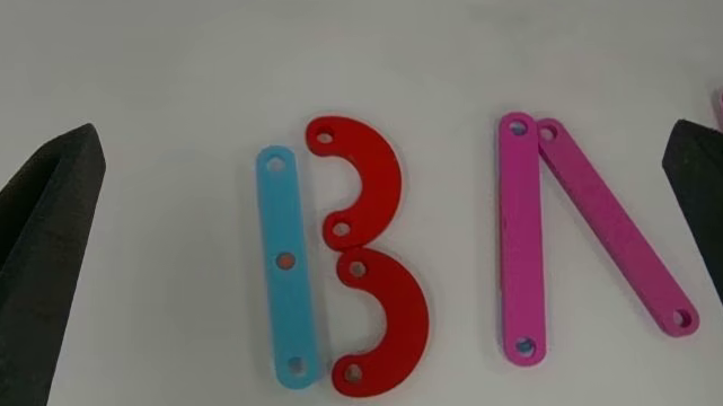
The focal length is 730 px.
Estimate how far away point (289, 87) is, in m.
0.399
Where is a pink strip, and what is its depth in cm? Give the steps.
Position in the image: (662, 297)
Endpoints: (538, 124), (689, 334)
Size in pixels = √((689 − 538)² + (334 − 124)²) = 259 px
Physical size ≈ 12.9 cm
Depth = focal length × physical size / size in pixels = 730 × 12.9 / 259 = 36.4 cm
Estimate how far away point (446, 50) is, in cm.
41.0
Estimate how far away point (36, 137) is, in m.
0.387
